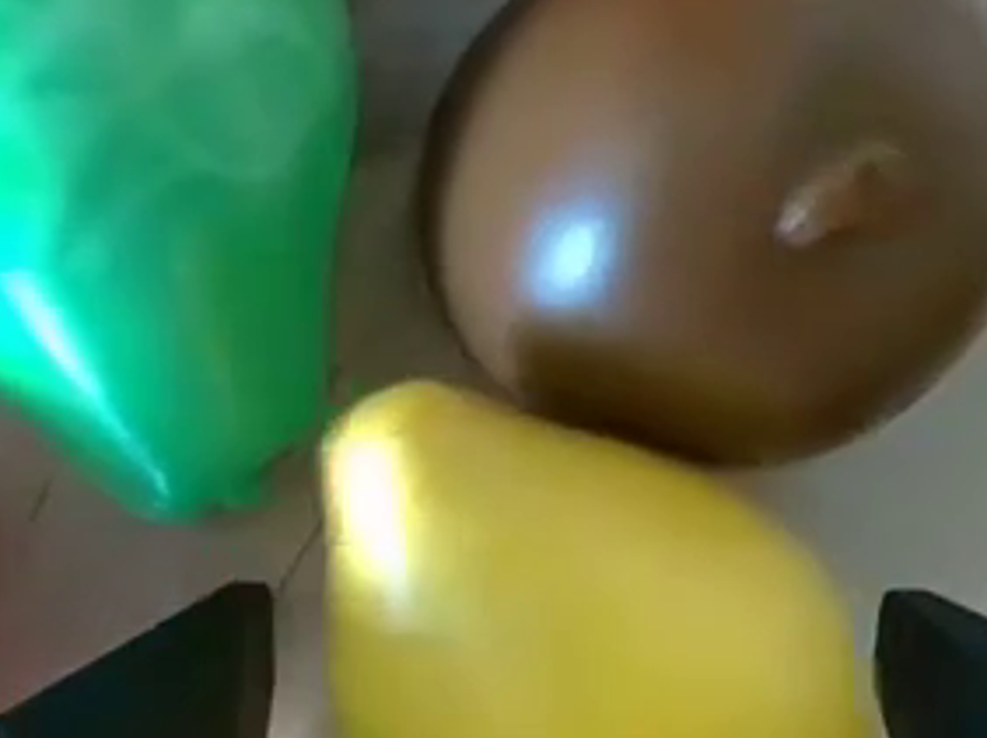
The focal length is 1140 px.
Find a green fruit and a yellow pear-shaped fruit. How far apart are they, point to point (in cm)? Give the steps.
Green fruit: pixel (61, 134), depth ≈ 7.9 cm
Yellow pear-shaped fruit: pixel (586, 694), depth ≈ 8.0 cm
Offset in the image plane ≈ 5.4 cm
Depth offset = 8.0 − 7.9 = 0.1 cm
Total distance = √(offset in the image plane² + depth offset²) = √(5.4² + 0.1²) = 5.4 cm
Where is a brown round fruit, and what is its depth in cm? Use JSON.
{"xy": [729, 169], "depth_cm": 7.5}
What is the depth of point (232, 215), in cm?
8.7
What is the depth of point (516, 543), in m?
0.081
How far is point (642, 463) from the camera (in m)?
0.087
